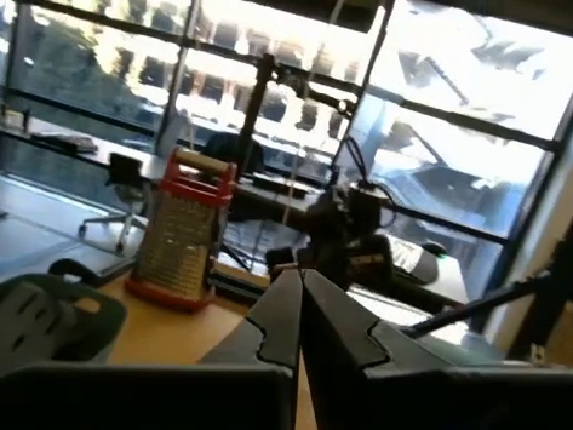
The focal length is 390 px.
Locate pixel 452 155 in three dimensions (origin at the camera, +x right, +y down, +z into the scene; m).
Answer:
(1.444, -0.518, 3.526)

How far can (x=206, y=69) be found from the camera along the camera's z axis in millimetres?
3469

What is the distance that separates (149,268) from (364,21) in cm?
333.5

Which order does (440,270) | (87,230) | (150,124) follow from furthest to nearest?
(150,124)
(87,230)
(440,270)

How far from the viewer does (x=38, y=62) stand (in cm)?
355.8

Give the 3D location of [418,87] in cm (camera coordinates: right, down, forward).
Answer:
(113.3, -109.7, 346.5)

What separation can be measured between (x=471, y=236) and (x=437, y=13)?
191.4cm

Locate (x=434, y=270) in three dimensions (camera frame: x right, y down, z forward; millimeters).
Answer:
(430, 164, 1175)

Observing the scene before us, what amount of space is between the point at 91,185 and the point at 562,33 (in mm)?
4142

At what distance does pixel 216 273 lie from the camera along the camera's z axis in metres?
0.824

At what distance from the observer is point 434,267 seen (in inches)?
48.02

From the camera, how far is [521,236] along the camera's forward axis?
3.481 meters

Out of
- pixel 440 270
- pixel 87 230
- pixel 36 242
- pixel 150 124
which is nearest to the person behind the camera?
pixel 440 270

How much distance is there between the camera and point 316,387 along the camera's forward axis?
83 millimetres

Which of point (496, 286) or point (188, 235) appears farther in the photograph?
point (496, 286)

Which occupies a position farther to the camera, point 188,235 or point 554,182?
point 554,182

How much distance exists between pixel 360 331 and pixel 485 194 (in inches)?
152.55

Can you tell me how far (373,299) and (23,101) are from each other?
13.232 ft

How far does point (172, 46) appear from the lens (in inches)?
134.80

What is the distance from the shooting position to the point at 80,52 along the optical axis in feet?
11.497

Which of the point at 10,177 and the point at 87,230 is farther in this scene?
the point at 10,177

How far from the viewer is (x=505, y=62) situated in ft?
10.902

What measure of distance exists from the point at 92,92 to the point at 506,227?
395.1 centimetres
